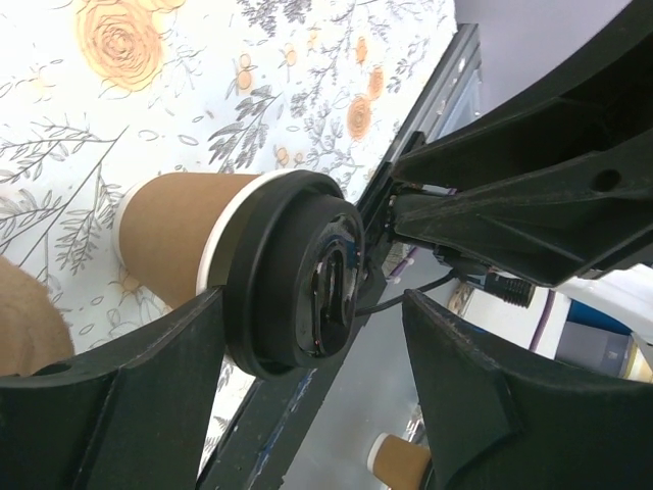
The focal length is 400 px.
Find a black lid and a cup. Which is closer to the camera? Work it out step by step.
Black lid: pixel (293, 280), depth ≈ 13.8 cm
Cup: pixel (180, 222), depth ≈ 16.4 cm
Compare the depths: 13.8 < 16.4
Closer to the camera: black lid
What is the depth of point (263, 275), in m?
0.141
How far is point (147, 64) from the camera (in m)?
0.198
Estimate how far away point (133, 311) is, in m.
0.224
